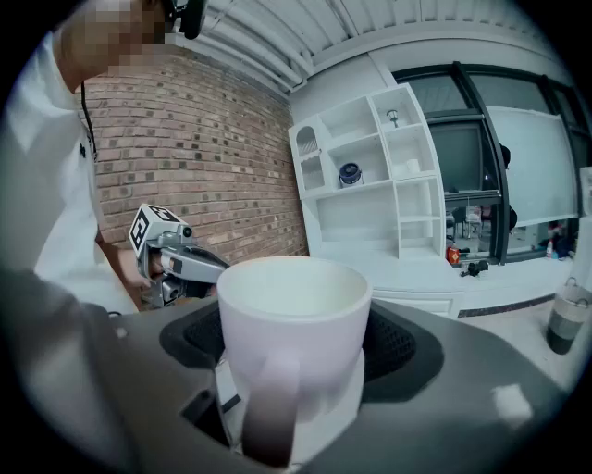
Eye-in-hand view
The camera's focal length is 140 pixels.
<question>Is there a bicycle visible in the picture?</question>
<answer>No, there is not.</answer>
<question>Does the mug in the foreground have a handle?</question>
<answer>Yes, it does.</answer>
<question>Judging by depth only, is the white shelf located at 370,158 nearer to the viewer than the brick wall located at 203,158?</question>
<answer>no</answer>
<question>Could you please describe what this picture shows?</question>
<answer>A fisheye view shows a pale mug held close to the camera by a gripper, with a person in white holding another device on the left, and a brick wall, white shelving and dark-framed windows in the background.</answer>
